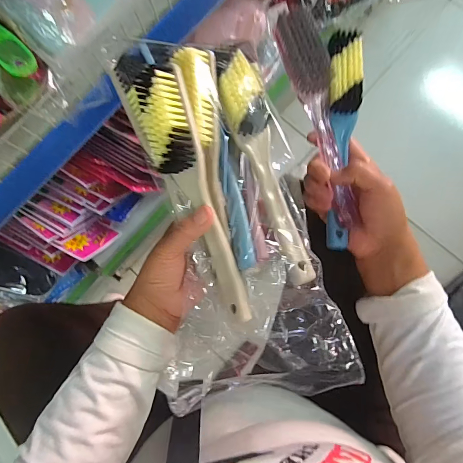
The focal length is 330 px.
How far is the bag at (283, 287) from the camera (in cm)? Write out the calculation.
Edge pixels: (140, 39), (198, 405)
Actual size across the view ~ 33.4 cm
Size in pixels = sqrt((198 - 140)**2 + (405 - 39)**2) = 371 px
Distance from the camera = focal length * actual size / size in pixels = 330 * 33.4 / 371 = 29.7 cm
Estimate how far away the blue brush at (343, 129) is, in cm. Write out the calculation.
Edge pixels: (346, 31), (343, 250)
Actual size across the view ~ 23.5 cm
Size in pixels = sqrt((346 - 343)**2 + (250 - 31)**2) = 219 px
Distance from the camera = focal length * actual size / size in pixels = 330 * 23.5 / 219 = 35.4 cm
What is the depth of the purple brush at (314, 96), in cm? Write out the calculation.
Edge pixels: (284, 9), (358, 220)
Actual size across the view ~ 23.3 cm
Size in pixels = sqrt((358 - 284)**2 + (220 - 9)**2) = 224 px
Distance from the camera = focal length * actual size / size in pixels = 330 * 23.3 / 224 = 34.3 cm
